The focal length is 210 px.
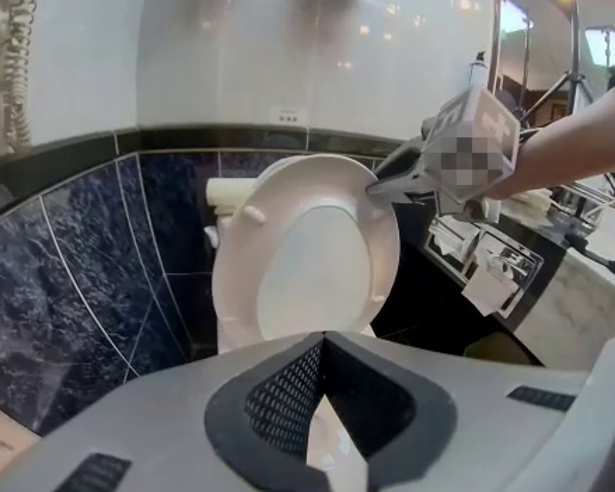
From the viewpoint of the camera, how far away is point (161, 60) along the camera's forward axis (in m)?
0.347

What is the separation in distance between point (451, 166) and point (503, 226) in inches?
13.94

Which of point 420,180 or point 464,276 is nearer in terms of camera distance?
point 420,180

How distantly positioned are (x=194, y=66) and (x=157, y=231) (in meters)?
0.474

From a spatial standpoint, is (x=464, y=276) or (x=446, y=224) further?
(x=446, y=224)

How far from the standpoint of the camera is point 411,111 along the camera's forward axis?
1.788 ft

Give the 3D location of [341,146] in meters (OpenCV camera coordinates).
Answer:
(0.096, -0.289, 0.567)

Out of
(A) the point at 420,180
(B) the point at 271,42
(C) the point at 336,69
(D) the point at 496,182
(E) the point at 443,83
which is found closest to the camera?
(D) the point at 496,182

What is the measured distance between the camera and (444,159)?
15.8 cm

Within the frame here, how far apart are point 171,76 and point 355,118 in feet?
1.645

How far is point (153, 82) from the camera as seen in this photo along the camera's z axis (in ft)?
1.213

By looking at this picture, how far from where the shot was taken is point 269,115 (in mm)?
485

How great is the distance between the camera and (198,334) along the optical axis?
85.3 centimetres

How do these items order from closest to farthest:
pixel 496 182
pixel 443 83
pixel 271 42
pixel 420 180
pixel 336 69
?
pixel 496 182, pixel 420 180, pixel 271 42, pixel 336 69, pixel 443 83

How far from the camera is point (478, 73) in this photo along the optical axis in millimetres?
449

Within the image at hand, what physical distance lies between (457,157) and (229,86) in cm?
53.2

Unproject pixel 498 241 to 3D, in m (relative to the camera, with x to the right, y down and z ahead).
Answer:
(0.423, 0.000, 0.371)

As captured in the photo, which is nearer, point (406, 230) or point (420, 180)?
point (420, 180)

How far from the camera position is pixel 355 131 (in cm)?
55.2

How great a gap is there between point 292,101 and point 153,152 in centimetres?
39.2

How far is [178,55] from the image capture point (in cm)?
35.1

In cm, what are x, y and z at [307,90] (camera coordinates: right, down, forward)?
(-0.5, -40.3, 46.6)

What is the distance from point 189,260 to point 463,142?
744mm
